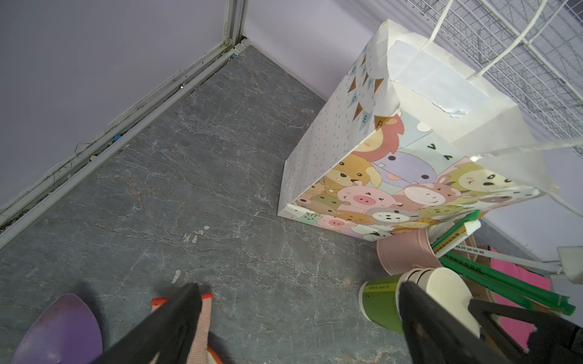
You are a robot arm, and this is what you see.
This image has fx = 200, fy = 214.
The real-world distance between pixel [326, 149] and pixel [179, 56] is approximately 385 mm.
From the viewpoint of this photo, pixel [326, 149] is 235 mm away.
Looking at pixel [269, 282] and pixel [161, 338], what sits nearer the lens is pixel [161, 338].
